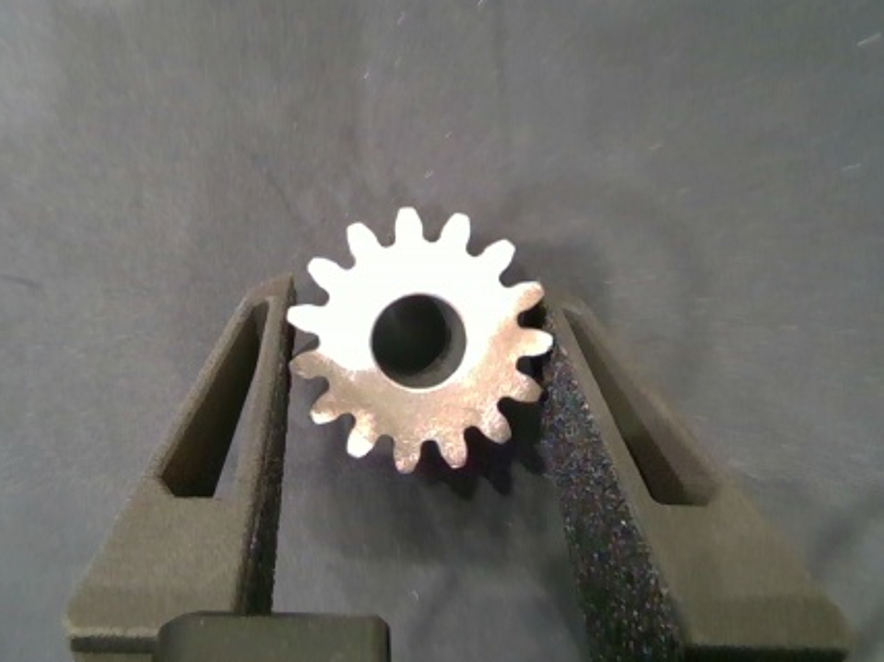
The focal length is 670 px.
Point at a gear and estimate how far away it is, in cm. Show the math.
Pixel: (433, 389)
Endpoints: (405, 210), (432, 440)
Apparent span = sqrt((432 - 405)**2 + (440 - 210)**2) = 232 px
Physical span ~ 3.9 cm
Distance from the camera = focal length * physical span / apparent span = 670 * 3.9 / 232 = 11.3 cm
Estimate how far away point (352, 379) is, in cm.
11.4
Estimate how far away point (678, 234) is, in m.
0.14
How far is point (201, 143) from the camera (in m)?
0.14
